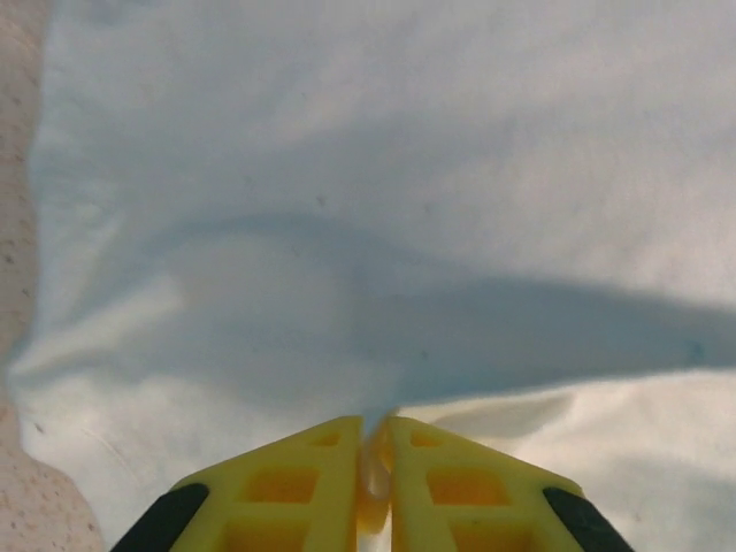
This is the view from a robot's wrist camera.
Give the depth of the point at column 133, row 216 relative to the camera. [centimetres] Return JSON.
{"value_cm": 15.5}
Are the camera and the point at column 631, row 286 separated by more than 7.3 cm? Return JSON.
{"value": true}
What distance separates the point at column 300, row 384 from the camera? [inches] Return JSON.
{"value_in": 5.4}
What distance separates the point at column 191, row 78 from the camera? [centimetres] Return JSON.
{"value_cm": 14.9}
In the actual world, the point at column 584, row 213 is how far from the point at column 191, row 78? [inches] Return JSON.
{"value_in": 5.1}
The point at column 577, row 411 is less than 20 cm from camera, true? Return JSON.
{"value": true}
